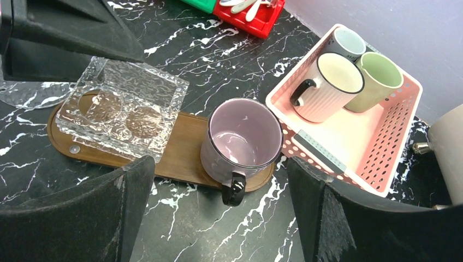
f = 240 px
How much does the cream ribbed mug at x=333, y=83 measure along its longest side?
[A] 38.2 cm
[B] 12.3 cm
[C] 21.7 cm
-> B
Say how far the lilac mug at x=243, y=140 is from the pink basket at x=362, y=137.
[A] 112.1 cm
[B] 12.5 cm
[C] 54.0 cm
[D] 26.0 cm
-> D
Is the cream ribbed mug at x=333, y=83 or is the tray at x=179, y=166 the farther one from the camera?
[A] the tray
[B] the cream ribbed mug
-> B
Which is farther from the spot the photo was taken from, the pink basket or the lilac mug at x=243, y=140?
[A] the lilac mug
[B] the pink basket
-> B
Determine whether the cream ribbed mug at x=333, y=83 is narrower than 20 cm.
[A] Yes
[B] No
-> A
